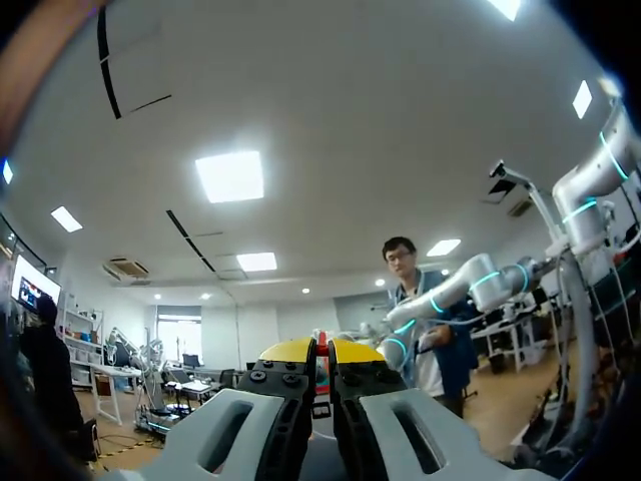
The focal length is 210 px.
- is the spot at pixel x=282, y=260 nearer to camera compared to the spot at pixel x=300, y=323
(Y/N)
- Y
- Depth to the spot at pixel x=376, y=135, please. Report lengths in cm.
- 160 centimetres
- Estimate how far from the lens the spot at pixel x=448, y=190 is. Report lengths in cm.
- 237 centimetres
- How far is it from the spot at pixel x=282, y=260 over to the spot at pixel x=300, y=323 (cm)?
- 212 centimetres
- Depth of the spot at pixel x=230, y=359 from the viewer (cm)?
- 427 centimetres
